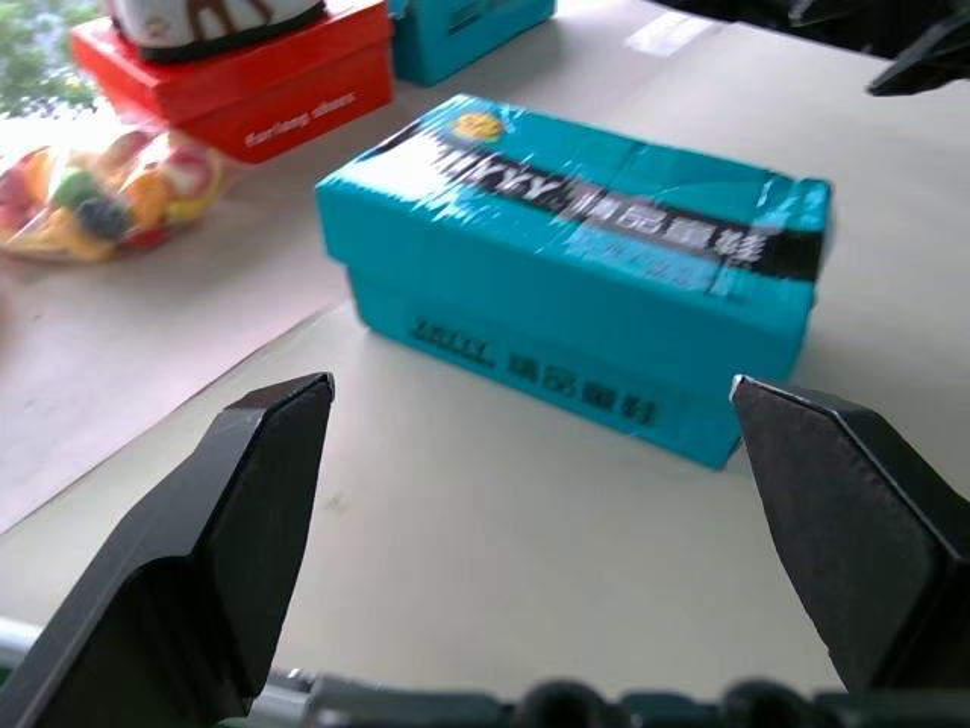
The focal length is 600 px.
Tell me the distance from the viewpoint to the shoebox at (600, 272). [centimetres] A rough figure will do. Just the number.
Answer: 24
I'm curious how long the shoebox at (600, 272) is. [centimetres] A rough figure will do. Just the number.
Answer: 22
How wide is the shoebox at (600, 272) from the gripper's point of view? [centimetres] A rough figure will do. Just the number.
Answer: 14
